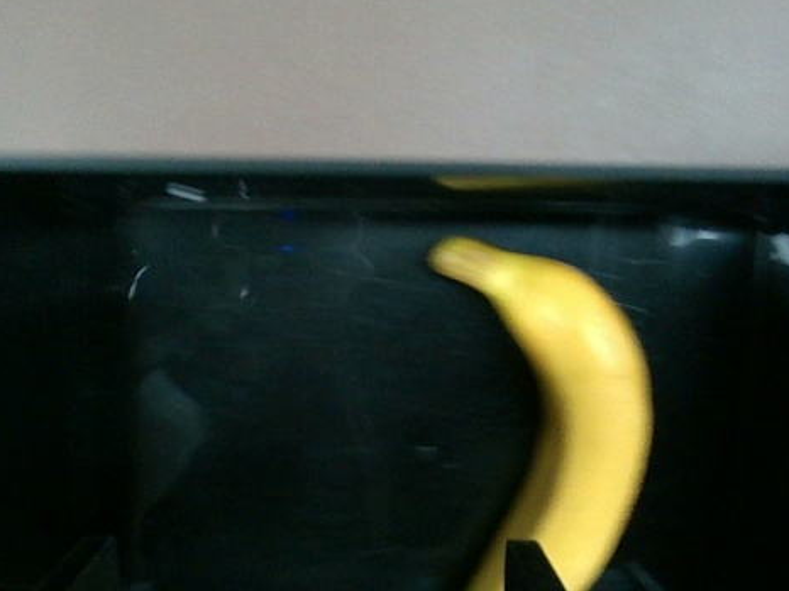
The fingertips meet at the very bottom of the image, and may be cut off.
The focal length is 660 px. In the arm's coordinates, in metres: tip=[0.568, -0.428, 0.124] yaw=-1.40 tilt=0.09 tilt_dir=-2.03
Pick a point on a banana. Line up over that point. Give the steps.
Banana: pixel (574, 502)
Spot straight below the gripper: (309, 432)
Gap right in the image ~ 0.105 m
Gap up in the image ~ -0.023 m
Image right, in the arm's axes = (cos(yaw), sin(yaw)) = (cos(-1.40), sin(-1.40)) = (0.170, -0.985)
Image up, in the arm's axes = (-sin(yaw), cos(yaw)) = (0.985, 0.170)
Move = gap right * image right + gap up * image up = 0.105 * (0.170, -0.985) + (-0.023) * (0.985, 0.170) = (-0.005, -0.107) m
New position = tip + move = (0.568, -0.428) + (-0.005, -0.107) = (0.563, -0.535) m
Length of the move = sqrt((-0.005)**2 + (-0.107)**2) = 0.107 m
Already lined up (within 0.02 m)? 0.107 >= 0.02, so no
